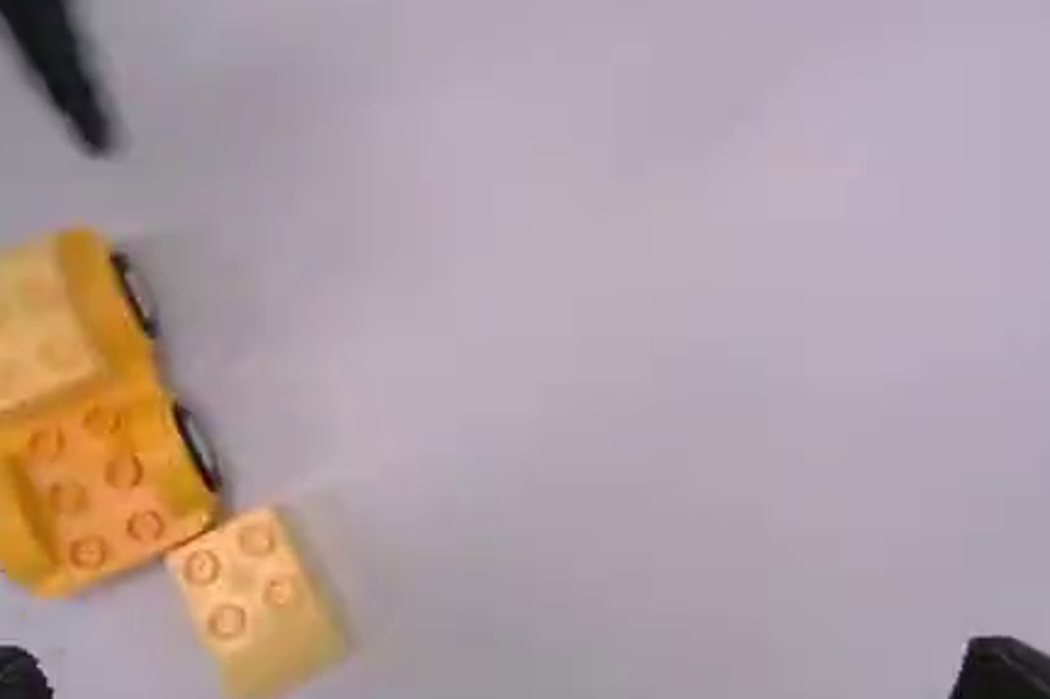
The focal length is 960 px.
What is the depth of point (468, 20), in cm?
31.9
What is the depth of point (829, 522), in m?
0.296
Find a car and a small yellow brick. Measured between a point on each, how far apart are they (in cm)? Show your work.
Car: pixel (84, 459), depth ≈ 25.9 cm
Small yellow brick: pixel (257, 605), depth ≈ 25.6 cm
Offset across the image ≈ 6.2 cm
Depth offset = 25.9 - 25.6 = 0.3 cm
Straight-line distance = √(offset across the image² + depth offset²) = √(6.2² + 0.3²) = 6.2 cm
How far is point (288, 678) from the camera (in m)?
0.264
